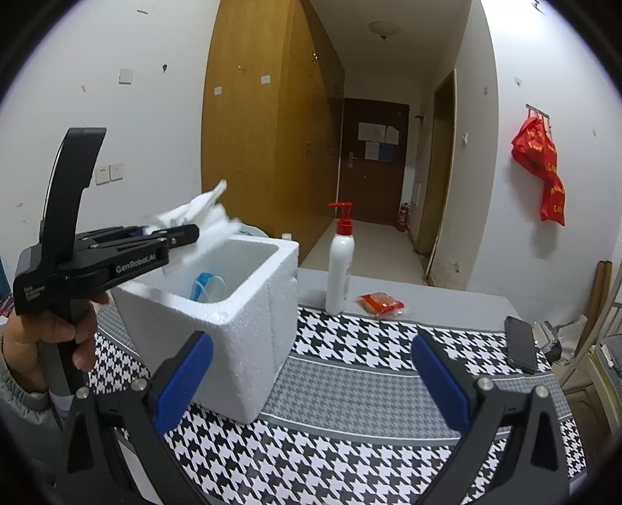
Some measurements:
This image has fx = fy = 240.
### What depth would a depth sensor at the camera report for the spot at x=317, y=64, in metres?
around 1.62 m

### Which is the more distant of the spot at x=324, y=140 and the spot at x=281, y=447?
the spot at x=324, y=140

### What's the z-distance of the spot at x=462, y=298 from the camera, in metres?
around 0.49 m

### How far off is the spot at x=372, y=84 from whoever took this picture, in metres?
around 2.88 m

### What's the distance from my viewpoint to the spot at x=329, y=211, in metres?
around 3.43 m

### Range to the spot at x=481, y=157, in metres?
around 1.07 m

